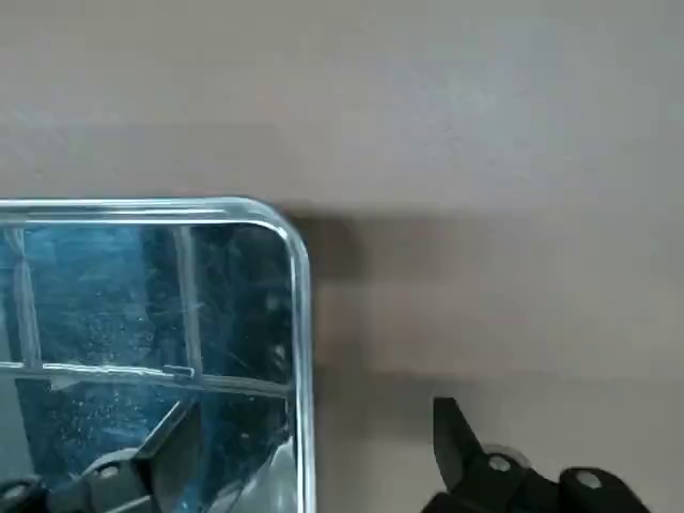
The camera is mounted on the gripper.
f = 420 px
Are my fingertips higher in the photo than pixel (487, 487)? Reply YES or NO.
YES
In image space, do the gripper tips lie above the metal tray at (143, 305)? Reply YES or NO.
NO
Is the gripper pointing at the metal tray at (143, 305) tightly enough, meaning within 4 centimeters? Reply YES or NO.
NO
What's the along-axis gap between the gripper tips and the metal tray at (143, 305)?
~3.6 centimeters
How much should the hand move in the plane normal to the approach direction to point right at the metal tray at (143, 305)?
left by 8.3 centimeters / up by 2.9 centimeters
